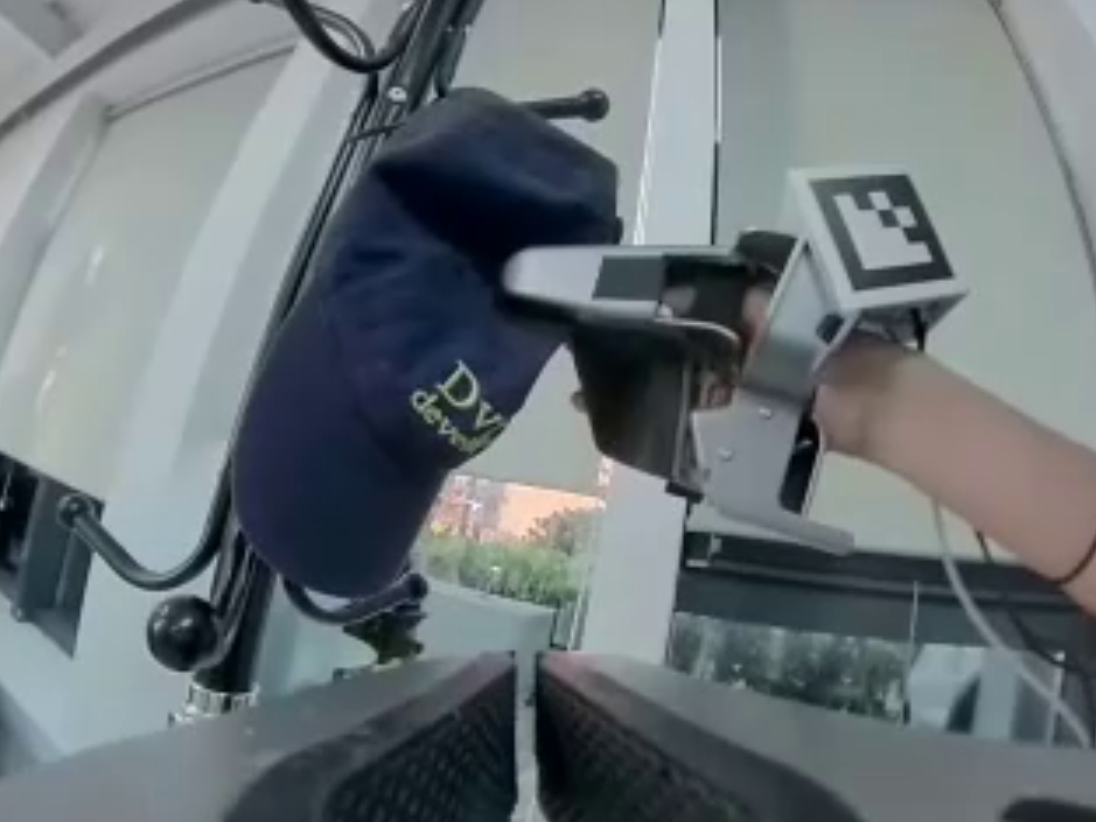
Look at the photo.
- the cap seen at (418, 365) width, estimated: 111 mm.
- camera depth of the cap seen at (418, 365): 220 mm.
